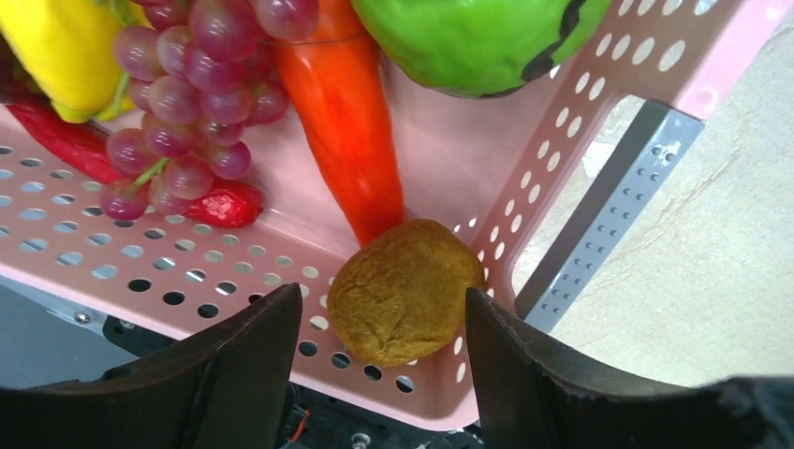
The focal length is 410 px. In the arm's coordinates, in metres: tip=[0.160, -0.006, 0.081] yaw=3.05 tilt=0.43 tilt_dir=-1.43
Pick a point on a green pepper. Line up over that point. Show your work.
Green pepper: pixel (477, 37)
Spot straight below the gripper: (385, 279)
Gap right in the image ≈ 0.026 m
Gap up in the image ≈ 0.086 m
Image right, in the arm's axes = (cos(yaw), sin(yaw)) = (cos(3.05), sin(3.05)) = (-0.996, 0.091)
Image up, in the arm's axes = (-sin(yaw), cos(yaw)) = (-0.091, -0.996)
Move = gap right × image right + gap up × image up = 0.026 × (-0.996, 0.091) + 0.086 × (-0.091, -0.996) = (-0.034, -0.083) m
New position = tip + move = (0.160, -0.006) + (-0.034, -0.083) = (0.126, -0.089) m
Distance to move = √((-0.034)² + (-0.083)²) = 0.090 m
Lined up before the move (within 0.02 m)? 0.090 ≥ 0.02, so no
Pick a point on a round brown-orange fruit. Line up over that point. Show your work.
Round brown-orange fruit: pixel (404, 292)
Spot straight below the gripper: (385, 279)
Gap right in the image ≈ 0.007 m
Gap up in the image ≈ -0.004 m
Image right, in the arm's axes = (cos(yaw), sin(yaw)) = (cos(3.05), sin(3.05)) = (-0.996, 0.091)
Image up, in the arm's axes = (-sin(yaw), cos(yaw)) = (-0.091, -0.996)
Move = gap right × image right + gap up × image up = 0.007 × (-0.996, 0.091) + (-0.004) × (-0.091, -0.996) = (-0.007, 0.005) m
New position = tip + move = (0.160, -0.006) + (-0.007, 0.005) = (0.153, -0.001) m
Distance to move = √((-0.007)² + 0.005²) = 0.009 m
Lined up before the move (within 0.02 m)? 0.009 < 0.02, so yes
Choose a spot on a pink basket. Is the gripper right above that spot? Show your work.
Pink basket: pixel (609, 84)
Spot straight below the gripper: (385, 279)
Gap right in the image ≈ 0.075 m
Gap up in the image ≈ 0.072 m
Image right, in the arm's axes = (cos(yaw), sin(yaw)) = (cos(3.05), sin(3.05)) = (-0.996, 0.091)
Image up, in the arm's axes = (-sin(yaw), cos(yaw)) = (-0.091, -0.996)
Move = gap right × image right + gap up × image up = 0.075 × (-0.996, 0.091) + 0.072 × (-0.091, -0.996) = (-0.081, -0.065) m
New position = tip + move = (0.160, -0.006) + (-0.081, -0.065) = (0.079, -0.071) m
Distance to move = √((-0.081)² + (-0.065)²) = 0.104 m
Lined up (within 0.02 m)? 0.104 ≥ 0.02, so no
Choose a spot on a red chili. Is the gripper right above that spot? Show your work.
Red chili: pixel (84, 154)
Spot straight below the gripper: (385, 279)
Gap right in the image ≈ -0.150 m
Gap up in the image ≈ 0.034 m
Image right, in the arm's axes = (cos(yaw), sin(yaw)) = (cos(3.05), sin(3.05)) = (-0.996, 0.091)
Image up, in the arm's axes = (-sin(yaw), cos(yaw)) = (-0.091, -0.996)
Move = gap right × image right + gap up × image up = -0.150 × (-0.996, 0.091) + 0.034 × (-0.091, -0.996) = (0.146, -0.048) m
New position = tip + move = (0.160, -0.006) + (0.146, -0.048) = (0.306, -0.054) m
Distance to move = √(0.146² + (-0.048)²) = 0.154 m
Lined up (within 0.02 m)? 0.154 ≥ 0.02, so no
